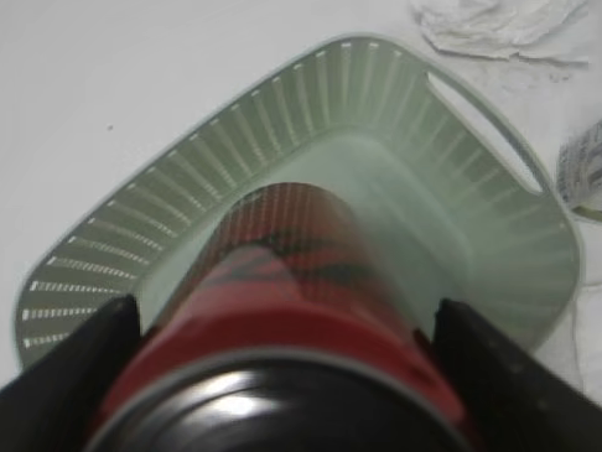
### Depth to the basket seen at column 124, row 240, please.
0.274 meters

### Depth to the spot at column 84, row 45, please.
0.360 meters

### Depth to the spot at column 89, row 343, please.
0.098 meters

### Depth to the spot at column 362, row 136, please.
0.310 meters

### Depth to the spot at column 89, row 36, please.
0.361 meters

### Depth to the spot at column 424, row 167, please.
0.291 meters

